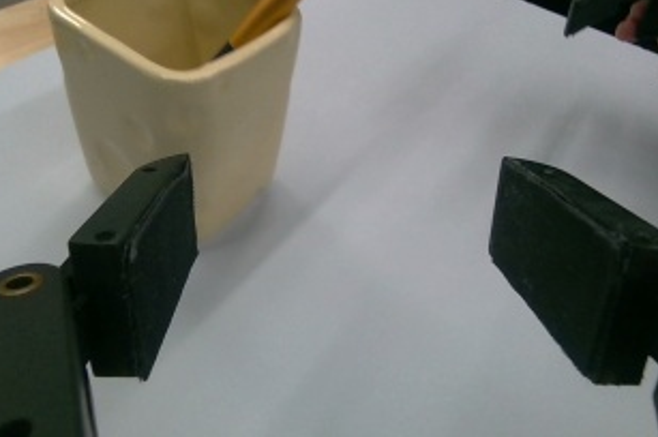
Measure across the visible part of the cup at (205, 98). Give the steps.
Real span ~ 9.9 cm
Endpoints: (63, 73), (286, 113)
Apparent span = sqrt((286 - 63)**2 + (113 - 73)**2) = 227 px
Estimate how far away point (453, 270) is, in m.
0.260
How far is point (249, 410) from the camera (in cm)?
19.5
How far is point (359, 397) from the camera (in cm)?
20.5
